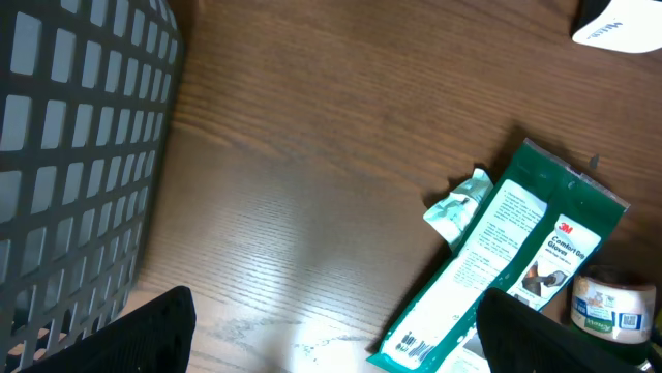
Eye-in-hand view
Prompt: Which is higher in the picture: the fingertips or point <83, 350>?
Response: The fingertips are higher in the picture.

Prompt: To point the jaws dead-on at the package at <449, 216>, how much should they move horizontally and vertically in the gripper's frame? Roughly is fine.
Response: It's 5 inches right and 4 inches down in the gripper's frame.

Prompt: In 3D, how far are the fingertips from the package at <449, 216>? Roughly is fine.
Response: Close to 11 inches.

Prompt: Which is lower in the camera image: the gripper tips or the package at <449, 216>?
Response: In the camera image, the gripper tips appear lower than the package at <449, 216>.

